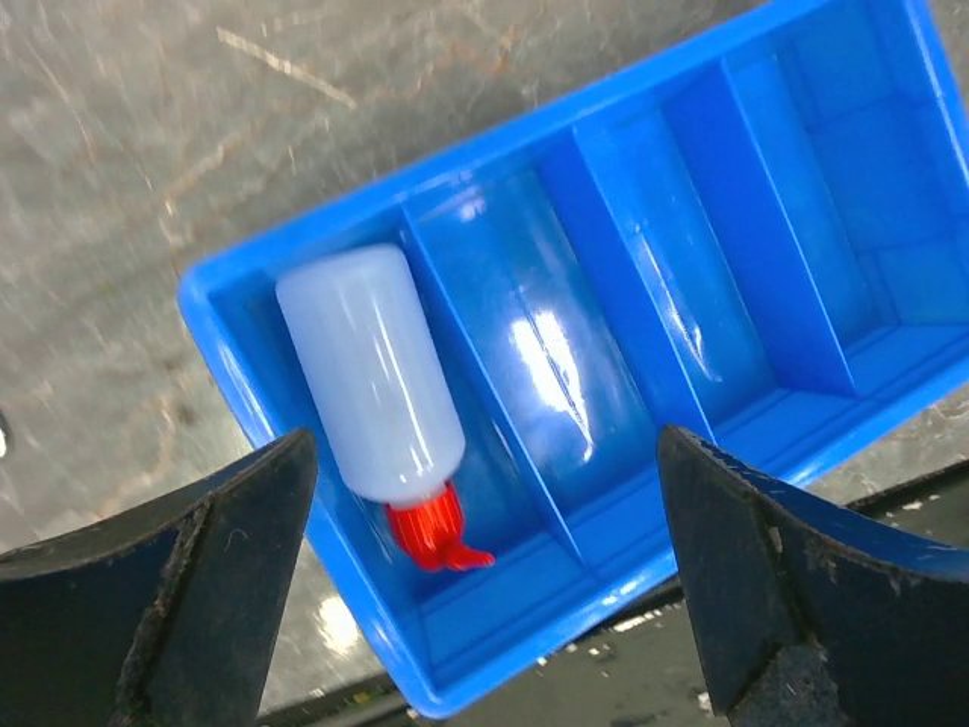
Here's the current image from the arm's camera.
Q1. left or right for the bottle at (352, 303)
A: right
B: left
A1. B

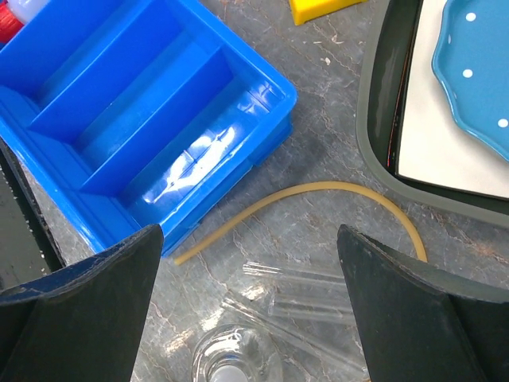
Q2. left or right for the bottle at (21, 13)
A: left
B: right
A2. A

